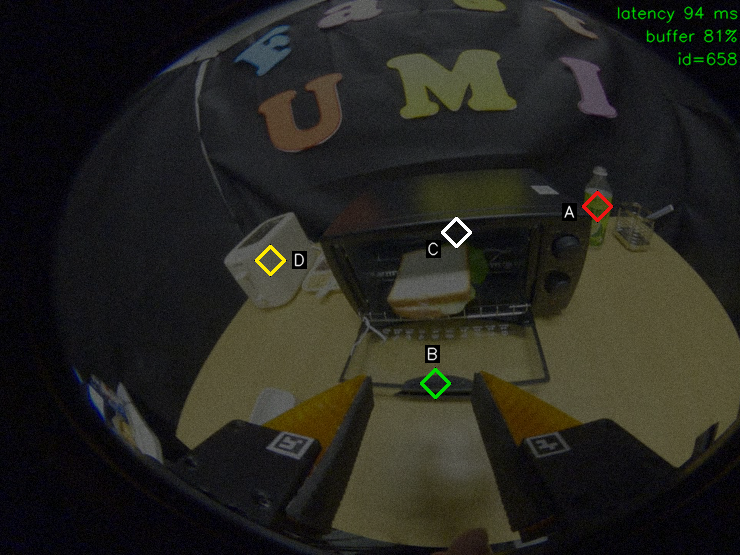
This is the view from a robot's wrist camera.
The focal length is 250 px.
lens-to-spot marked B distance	11 inches
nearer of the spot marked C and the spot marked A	The spot marked C
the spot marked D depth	19 inches
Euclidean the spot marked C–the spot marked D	15 inches
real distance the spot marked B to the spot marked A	18 inches
